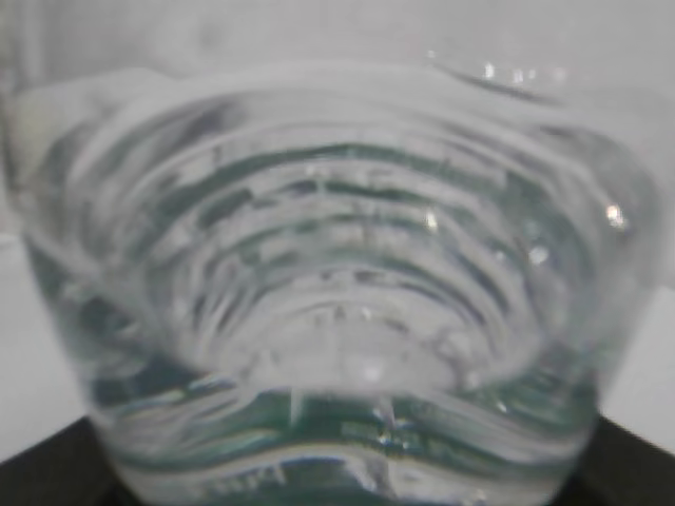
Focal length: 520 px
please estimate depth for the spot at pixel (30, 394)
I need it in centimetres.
29.6 cm
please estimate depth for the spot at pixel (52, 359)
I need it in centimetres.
31.5 cm
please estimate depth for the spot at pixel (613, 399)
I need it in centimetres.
30.1 cm
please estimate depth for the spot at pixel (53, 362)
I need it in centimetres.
31.4 cm
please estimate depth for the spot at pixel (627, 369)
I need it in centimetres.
32.3 cm
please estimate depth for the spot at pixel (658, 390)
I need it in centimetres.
30.9 cm
